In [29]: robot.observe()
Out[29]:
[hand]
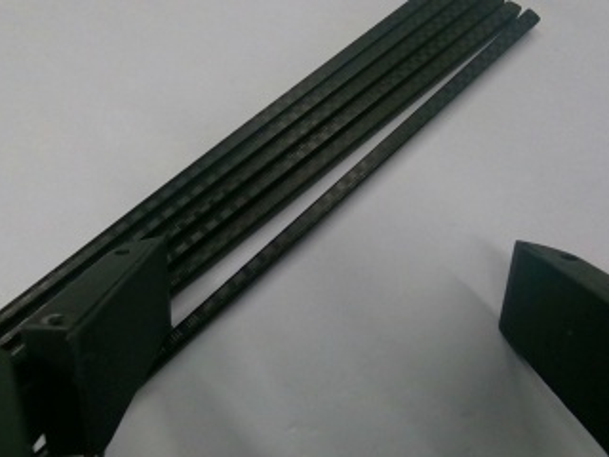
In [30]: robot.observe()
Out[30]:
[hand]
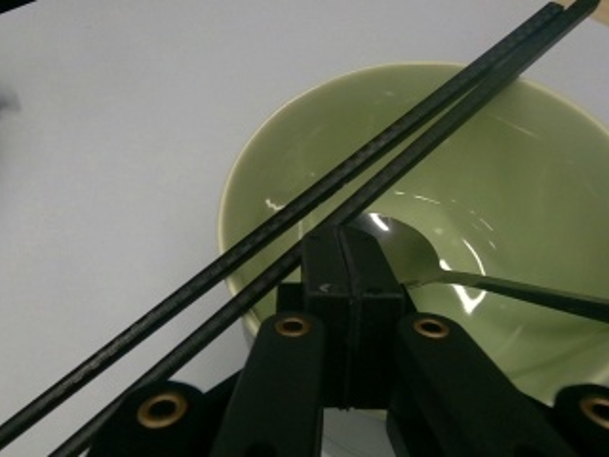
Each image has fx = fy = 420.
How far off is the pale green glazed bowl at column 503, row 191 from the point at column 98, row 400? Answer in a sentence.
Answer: The distance from the point at column 98, row 400 to the pale green glazed bowl at column 503, row 191 is 18.3 centimeters.
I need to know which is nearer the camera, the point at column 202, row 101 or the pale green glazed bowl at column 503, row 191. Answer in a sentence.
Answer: Checking the point at column 202, row 101 against the pale green glazed bowl at column 503, row 191, the one with less depth is the pale green glazed bowl at column 503, row 191.
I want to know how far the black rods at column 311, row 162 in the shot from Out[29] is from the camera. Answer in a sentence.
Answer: The distance from the camera to the black rods at column 311, row 162 in the shot from Out[29] is 12.1 centimeters.
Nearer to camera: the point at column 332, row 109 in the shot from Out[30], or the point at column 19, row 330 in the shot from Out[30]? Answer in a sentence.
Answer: Out of the point at column 332, row 109 in the shot from Out[30] and the point at column 19, row 330 in the shot from Out[30], closest to the camera is the point at column 332, row 109 in the shot from Out[30].
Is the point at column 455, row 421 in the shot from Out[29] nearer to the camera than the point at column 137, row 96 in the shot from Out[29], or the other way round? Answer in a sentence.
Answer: Between the point at column 455, row 421 in the shot from Out[29] and the point at column 137, row 96 in the shot from Out[29], the nearer to the camera turns out to be the point at column 455, row 421 in the shot from Out[29].
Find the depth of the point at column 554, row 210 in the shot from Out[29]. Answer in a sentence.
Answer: The camera's distance to the point at column 554, row 210 in the shot from Out[29] comes out to 12.0 centimeters.
